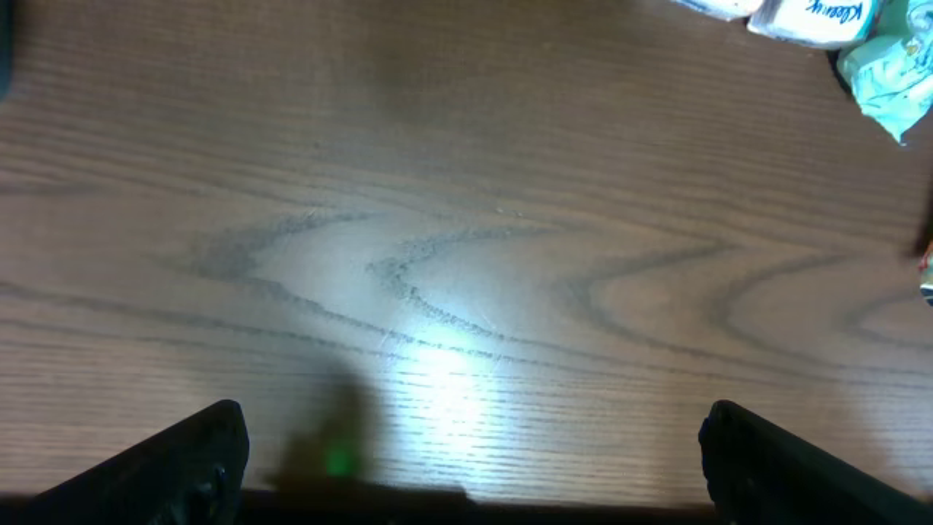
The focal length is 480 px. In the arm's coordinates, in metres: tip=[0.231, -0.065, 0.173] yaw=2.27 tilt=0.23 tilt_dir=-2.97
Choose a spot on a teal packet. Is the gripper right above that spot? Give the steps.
Teal packet: pixel (885, 67)
Where the gripper would land: (430, 242)
Error right in the image ≈ 0.239 m
Error up in the image ≈ 0.094 m
Image right, in the arm's axes = (cos(yaw), sin(yaw)) = (cos(2.27), sin(2.27)) = (-0.644, 0.765)
Image up, in the arm's axes = (-sin(yaw), cos(yaw)) = (-0.765, -0.644)
Move = error right × image right + error up × image up = 0.239 × (-0.644, 0.765) + 0.094 × (-0.765, -0.644) = (-0.226, 0.122) m
Goal = tip + move = (0.231, -0.065) + (-0.226, 0.122) = (0.005, 0.057) m
Distance to move = √((-0.226)² + 0.122²) = 0.257 m
Lined up (within 0.02 m)? 0.257 ≥ 0.02, so no
